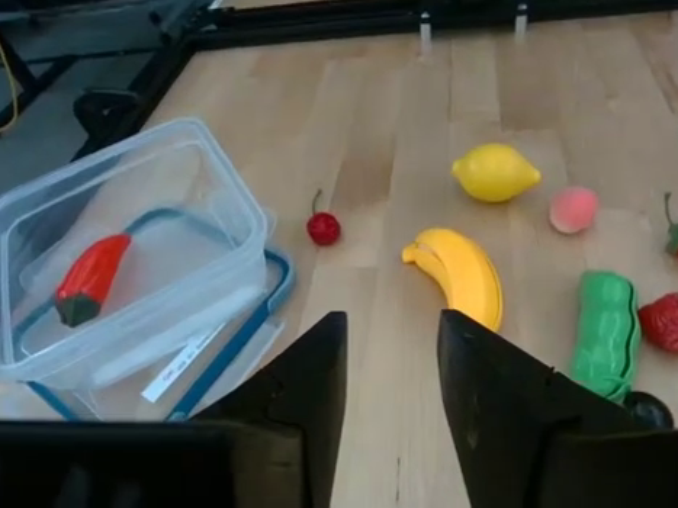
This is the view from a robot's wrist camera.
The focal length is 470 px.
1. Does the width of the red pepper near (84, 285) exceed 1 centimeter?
yes
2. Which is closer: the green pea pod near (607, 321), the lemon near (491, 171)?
the green pea pod
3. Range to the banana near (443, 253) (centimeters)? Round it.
around 30 centimeters
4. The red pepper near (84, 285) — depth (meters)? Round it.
around 0.32 meters
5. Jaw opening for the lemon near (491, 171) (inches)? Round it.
around 2 inches
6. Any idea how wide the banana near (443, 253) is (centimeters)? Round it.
around 4 centimeters
